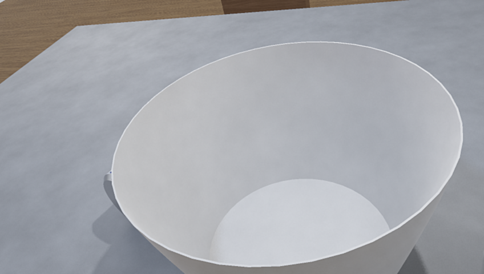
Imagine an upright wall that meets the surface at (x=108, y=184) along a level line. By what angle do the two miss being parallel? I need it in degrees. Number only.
0
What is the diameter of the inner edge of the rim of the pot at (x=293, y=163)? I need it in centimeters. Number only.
23.0
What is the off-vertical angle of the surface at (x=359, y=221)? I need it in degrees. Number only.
90
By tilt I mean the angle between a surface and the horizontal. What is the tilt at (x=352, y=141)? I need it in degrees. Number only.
76
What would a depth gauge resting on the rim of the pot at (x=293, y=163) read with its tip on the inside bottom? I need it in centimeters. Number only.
14.0
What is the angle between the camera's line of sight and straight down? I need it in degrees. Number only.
53
